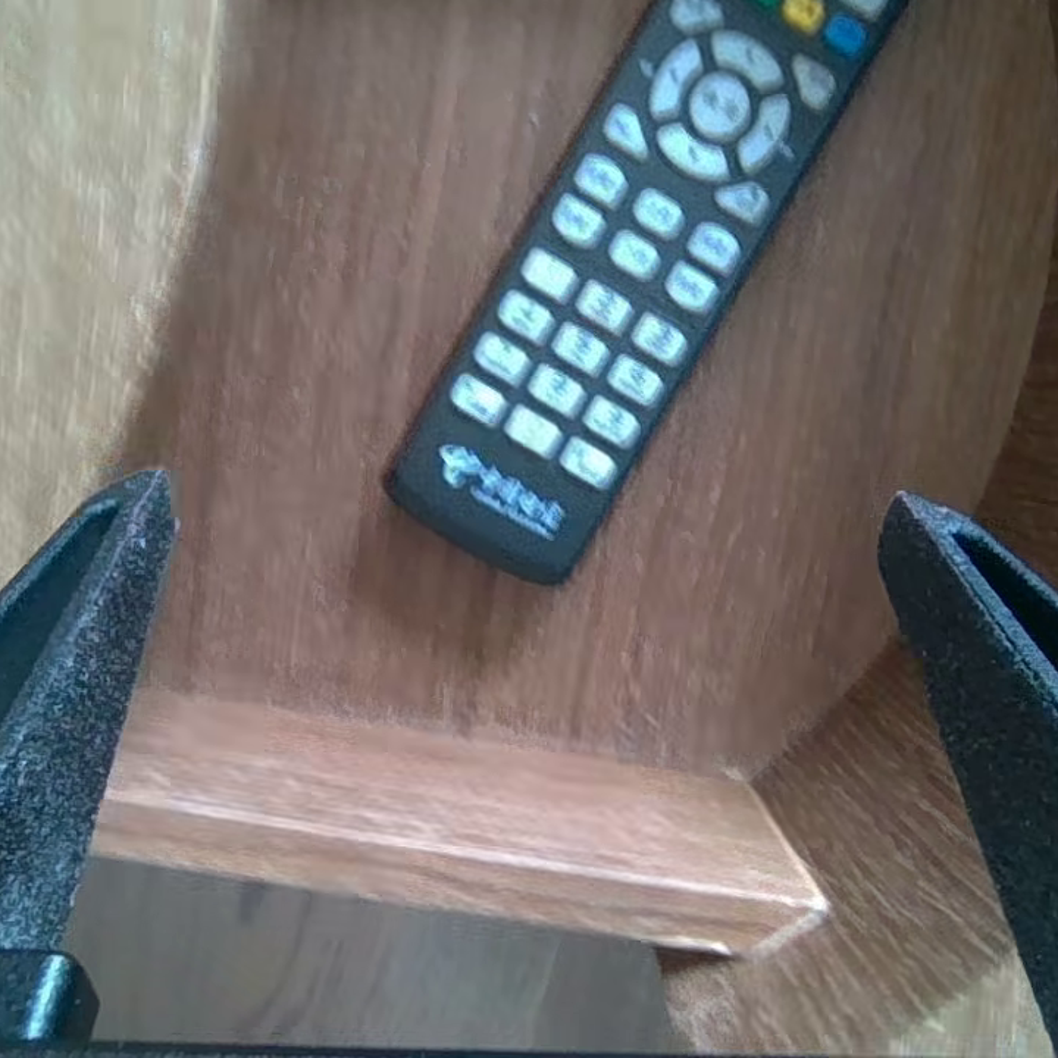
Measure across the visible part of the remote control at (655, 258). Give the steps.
Actual size ≈ 4.8 cm
Endpoints: (545, 194), (729, 301)
Apparent size = √((729 − 545)² + (301 − 194)²) = 213 px
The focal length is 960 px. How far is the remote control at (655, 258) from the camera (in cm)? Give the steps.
Distance from the camera = focal length × actual size ÷ apparent size = 960 × 4.8 ÷ 213 = 21.6 cm
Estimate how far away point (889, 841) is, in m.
0.186
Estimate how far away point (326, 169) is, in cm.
23.8
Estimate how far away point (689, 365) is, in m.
0.217
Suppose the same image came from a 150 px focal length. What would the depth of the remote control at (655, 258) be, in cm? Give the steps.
Distance from the camera = focal length × actual size ÷ apparent size = 150 × 4.8 ÷ 213 = 3.4 cm
